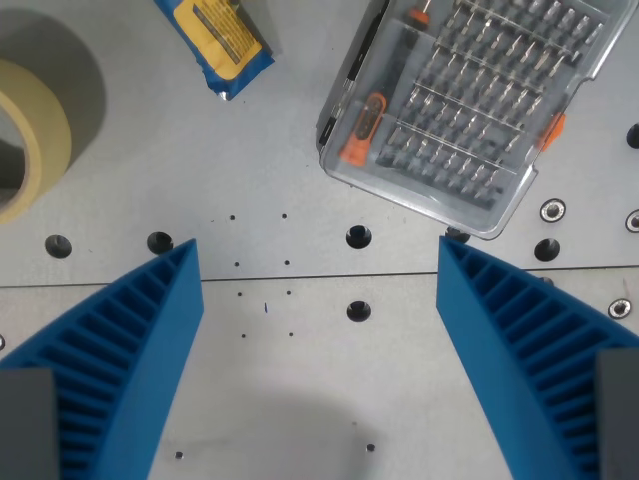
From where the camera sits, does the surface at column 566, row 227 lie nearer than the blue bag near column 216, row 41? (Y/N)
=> N.
